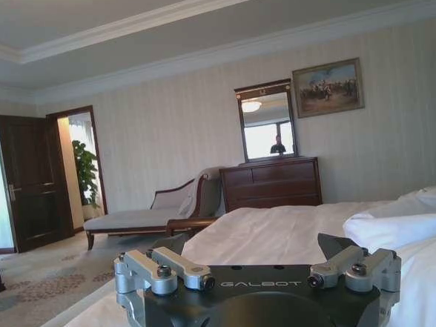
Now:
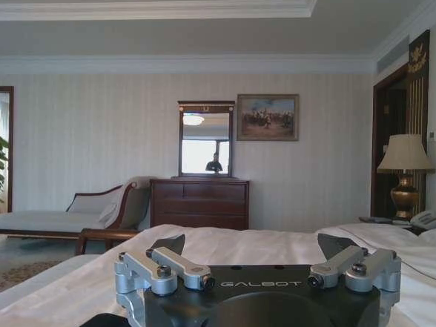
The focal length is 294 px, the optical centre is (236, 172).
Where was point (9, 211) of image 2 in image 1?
[105, 214]
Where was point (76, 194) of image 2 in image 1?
[156, 192]
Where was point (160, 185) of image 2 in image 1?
[229, 173]
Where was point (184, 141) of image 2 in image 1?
[246, 129]
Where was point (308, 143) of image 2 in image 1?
[376, 108]
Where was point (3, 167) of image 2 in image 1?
[95, 177]
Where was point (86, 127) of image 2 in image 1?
[155, 130]
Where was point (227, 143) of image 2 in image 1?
[288, 124]
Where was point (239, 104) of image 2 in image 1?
[296, 81]
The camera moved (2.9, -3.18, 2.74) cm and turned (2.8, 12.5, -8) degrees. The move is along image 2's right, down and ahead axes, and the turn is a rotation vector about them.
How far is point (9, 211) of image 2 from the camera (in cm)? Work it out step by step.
In image 1: (105, 214)
Lens distortion: small
With the camera's turn undone = (105, 214) rotated by (-2.8, -12.5, 8) degrees = (10, 209)
Parallax in y = 209 - 211 = -2 px, too small to triangulate
Depth by eye ~ 390.3 cm
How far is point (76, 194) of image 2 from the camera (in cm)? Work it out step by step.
In image 1: (156, 192)
Lens distortion: small
With the camera's turn undone = (156, 192) rotated by (-2.8, -12.5, 8) degrees = (78, 192)
Parallax in x = 78 - 76 = 2 px, too small to triangulate
Depth by eye ~ 381.7 cm
